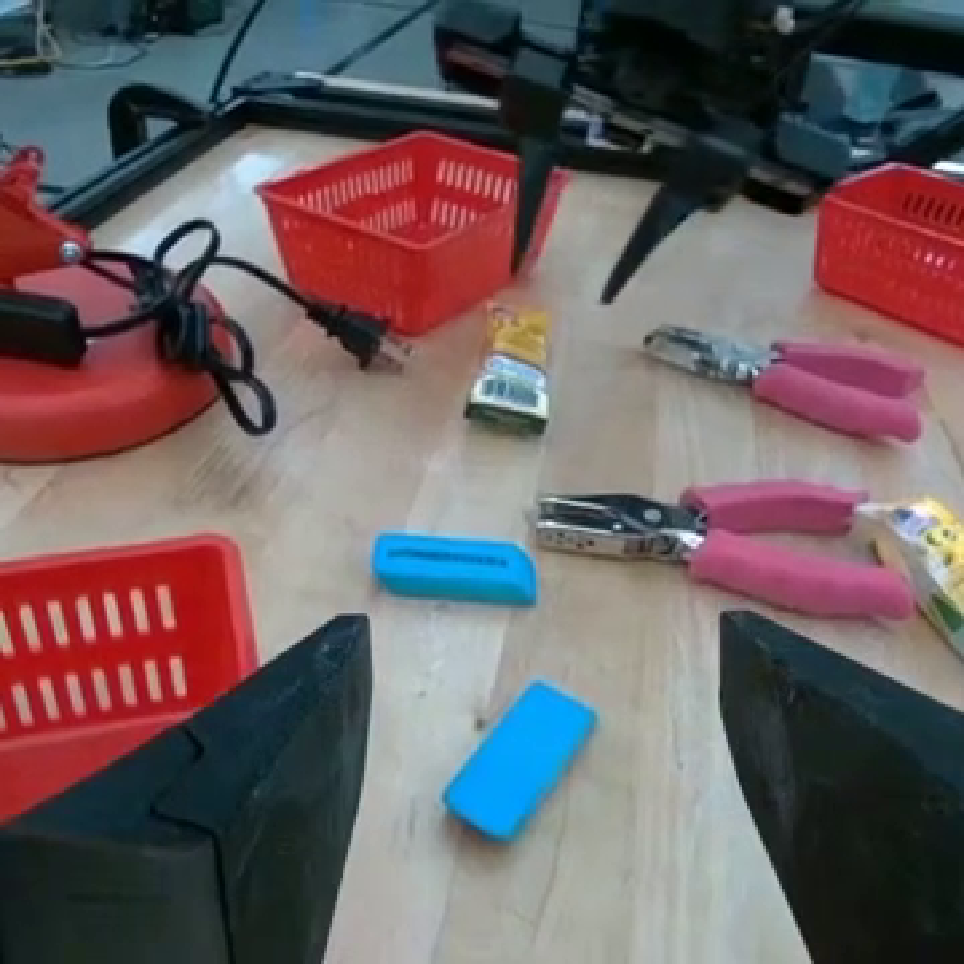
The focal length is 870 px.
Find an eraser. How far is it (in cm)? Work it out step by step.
Pixel: (518, 764)
Endpoints: (488, 734), (554, 785)
Span in the image = √((554 − 488)² + (785 − 734)²) = 83 px
Physical span ≈ 2.4 cm
Distance from the camera = focal length × physical span ÷ span in the image = 870 × 2.4 ÷ 83 = 25.2 cm
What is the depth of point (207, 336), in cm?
36.7
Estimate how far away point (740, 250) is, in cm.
59.7
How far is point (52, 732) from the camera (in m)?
0.25
